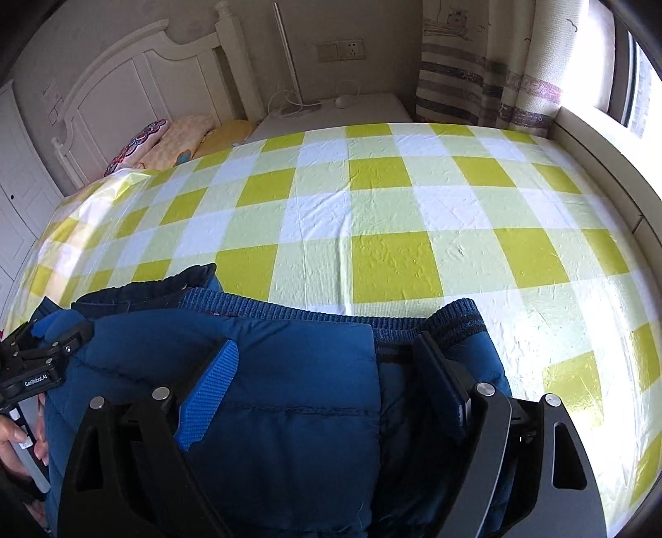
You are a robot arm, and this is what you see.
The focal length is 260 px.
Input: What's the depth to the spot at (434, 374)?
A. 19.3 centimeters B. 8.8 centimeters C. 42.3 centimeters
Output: B.
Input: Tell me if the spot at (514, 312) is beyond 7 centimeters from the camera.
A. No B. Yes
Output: B.
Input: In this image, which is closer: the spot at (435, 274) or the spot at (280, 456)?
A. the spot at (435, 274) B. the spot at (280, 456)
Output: B.
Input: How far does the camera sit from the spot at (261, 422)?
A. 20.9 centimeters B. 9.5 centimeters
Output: B.
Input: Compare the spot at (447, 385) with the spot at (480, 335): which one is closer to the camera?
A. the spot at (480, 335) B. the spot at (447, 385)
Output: B.
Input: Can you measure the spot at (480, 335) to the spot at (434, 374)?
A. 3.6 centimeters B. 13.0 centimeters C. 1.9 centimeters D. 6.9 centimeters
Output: A.
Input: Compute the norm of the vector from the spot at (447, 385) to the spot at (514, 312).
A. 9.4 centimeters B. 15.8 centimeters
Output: A.
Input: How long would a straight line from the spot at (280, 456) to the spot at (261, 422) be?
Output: 1.8 centimeters.
